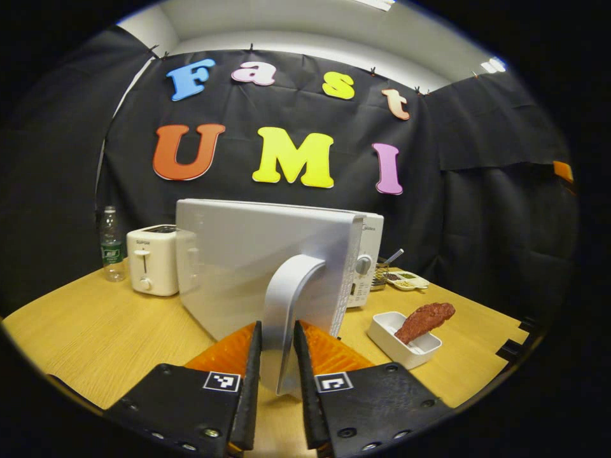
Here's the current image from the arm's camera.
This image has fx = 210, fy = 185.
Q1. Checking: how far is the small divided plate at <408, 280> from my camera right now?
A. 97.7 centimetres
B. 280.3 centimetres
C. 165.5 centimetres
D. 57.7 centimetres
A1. D

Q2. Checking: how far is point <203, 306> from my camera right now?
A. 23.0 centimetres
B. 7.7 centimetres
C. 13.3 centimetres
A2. A

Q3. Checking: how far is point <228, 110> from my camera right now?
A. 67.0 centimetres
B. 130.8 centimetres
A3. A

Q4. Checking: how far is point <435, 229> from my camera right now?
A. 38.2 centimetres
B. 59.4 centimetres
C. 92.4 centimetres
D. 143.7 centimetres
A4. C

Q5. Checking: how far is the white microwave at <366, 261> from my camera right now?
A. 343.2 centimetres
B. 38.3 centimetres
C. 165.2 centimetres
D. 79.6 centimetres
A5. B

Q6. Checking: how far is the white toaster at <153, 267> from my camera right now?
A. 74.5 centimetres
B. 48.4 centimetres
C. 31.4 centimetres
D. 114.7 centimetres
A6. C

